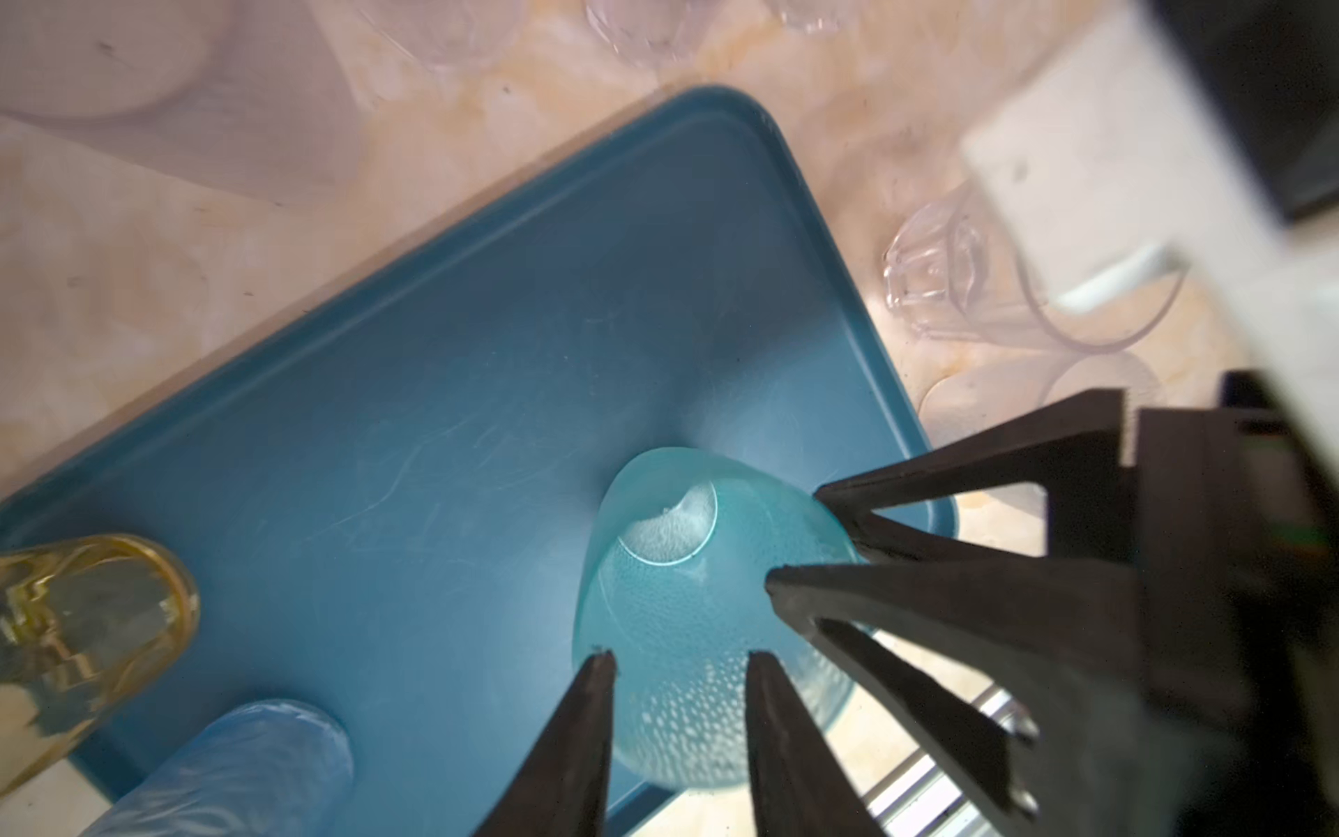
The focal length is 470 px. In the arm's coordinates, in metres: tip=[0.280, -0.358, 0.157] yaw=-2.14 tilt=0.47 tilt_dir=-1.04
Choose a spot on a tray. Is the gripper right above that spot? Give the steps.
Tray: at (369, 480)
Spot straight below the gripper: (612, 507)
Offset right in the image ≈ -0.107 m
Offset up in the image ≈ 0.017 m
Image right, in the arm's axes = (cos(yaw), sin(yaw)) = (cos(-2.14), sin(-2.14)) = (-0.539, -0.842)
Image up, in the arm's axes = (-sin(yaw), cos(yaw)) = (0.842, -0.539)
Move = offset right × image right + offset up × image up = -0.107 × (-0.539, -0.842) + 0.017 × (0.842, -0.539) = (0.072, 0.081) m
New position = tip + move = (0.280, -0.358) + (0.072, 0.081) = (0.352, -0.277) m
Distance to move = √(0.072² + 0.081²) = 0.108 m
Lined up (within 0.02 m)? 0.108 ≥ 0.02, so no
